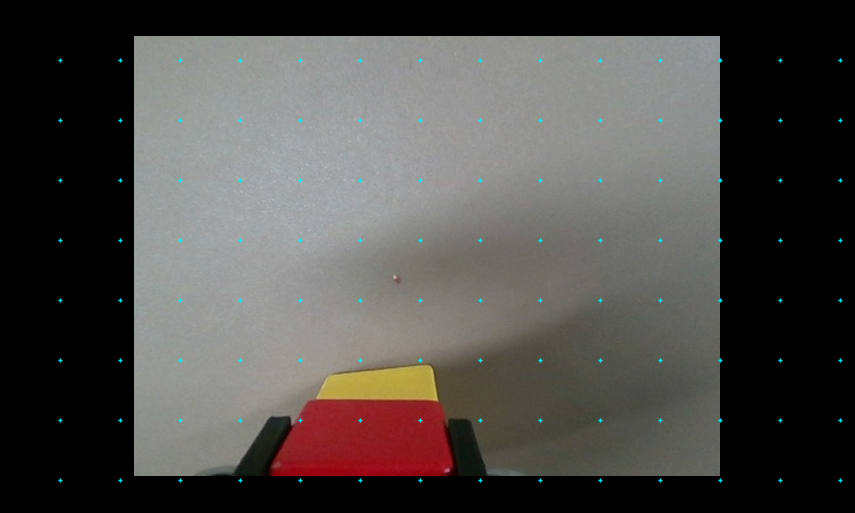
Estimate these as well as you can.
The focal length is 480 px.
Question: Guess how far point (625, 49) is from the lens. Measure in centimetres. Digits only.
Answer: 20.8

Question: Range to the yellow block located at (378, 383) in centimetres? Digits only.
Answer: 20.1

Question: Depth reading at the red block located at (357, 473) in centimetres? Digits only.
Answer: 11.8

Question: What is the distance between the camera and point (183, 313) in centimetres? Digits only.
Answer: 21.4

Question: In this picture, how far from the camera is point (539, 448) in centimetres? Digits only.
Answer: 22.6

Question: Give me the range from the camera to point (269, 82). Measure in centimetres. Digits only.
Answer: 20.4

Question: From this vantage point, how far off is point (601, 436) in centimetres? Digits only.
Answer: 22.7

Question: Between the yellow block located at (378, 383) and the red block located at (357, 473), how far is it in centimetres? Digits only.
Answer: 8.3

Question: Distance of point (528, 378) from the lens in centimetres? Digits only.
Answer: 22.3

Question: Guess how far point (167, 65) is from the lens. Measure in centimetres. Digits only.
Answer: 20.2

